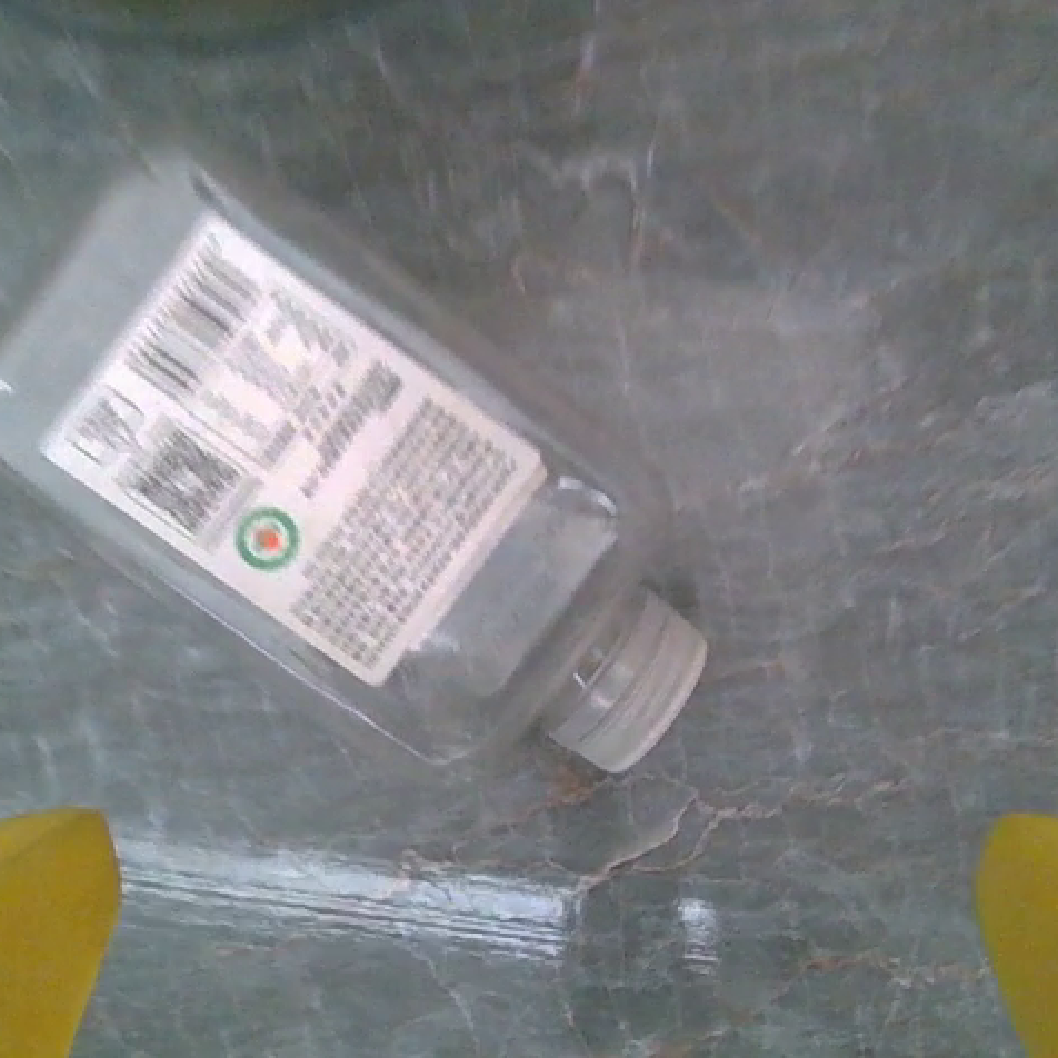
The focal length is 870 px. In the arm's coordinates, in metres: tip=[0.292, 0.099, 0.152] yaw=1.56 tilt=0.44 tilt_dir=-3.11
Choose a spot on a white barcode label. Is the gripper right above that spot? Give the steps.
White barcode label: at (252, 421)
Going straight down, the gripper lands at: (554, 685)
Error right in the picture ≈ -0.062 m
Error up in the picture ≈ 0.055 m
Picture right, in the arm's axes = (cos(yaw), sin(yaw)) = (cos(1.56), sin(1.56)) = (0.011, 1.000)
Picture up, in the arm's axes = (-sin(yaw), cos(yaw)) = (-1.000, 0.011)
Move = error right * picture right + error up * picture up = -0.062 * (0.011, 1.000) + 0.055 * (-1.000, 0.011) = (-0.056, -0.061) m
Target = tip + move = (0.292, 0.099) + (-0.056, -0.061) = (0.236, 0.038) m
Distance to move = sqrt((-0.056)^2 + (-0.061)^2) = 0.083 m
Lined up (within 0.02 m)? 0.083 >= 0.02, so no
